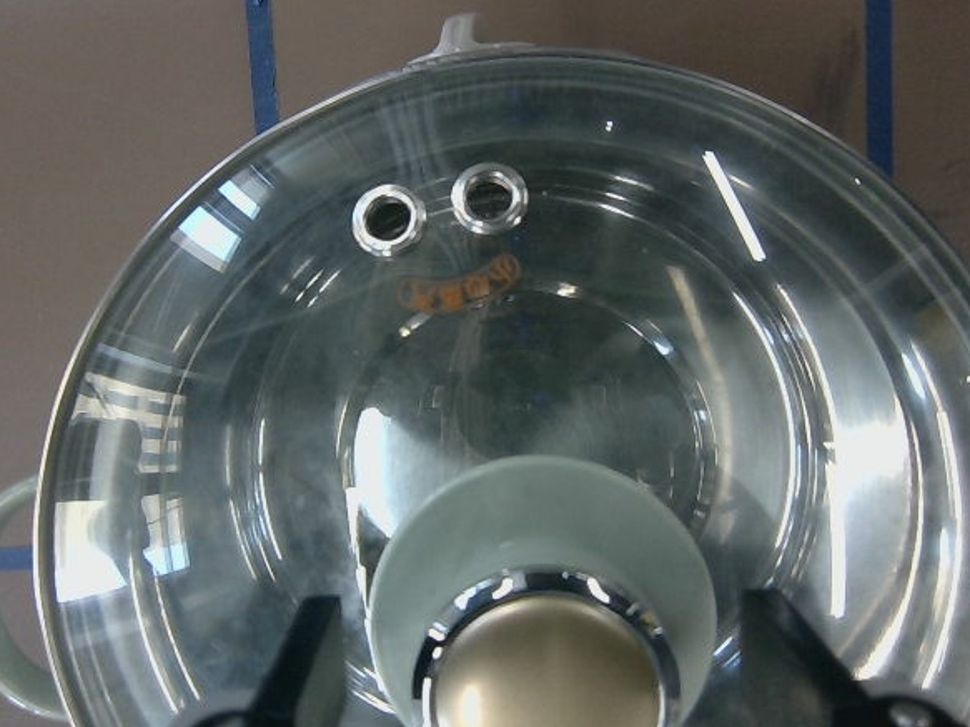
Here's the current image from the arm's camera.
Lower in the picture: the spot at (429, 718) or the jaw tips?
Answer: The spot at (429, 718).
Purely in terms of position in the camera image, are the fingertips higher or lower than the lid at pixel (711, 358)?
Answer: Lower.
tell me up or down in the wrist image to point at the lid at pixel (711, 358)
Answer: Up.
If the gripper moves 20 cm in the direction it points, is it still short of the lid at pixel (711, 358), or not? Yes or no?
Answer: No.
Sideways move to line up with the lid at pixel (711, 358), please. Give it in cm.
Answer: Right 6.5 cm.
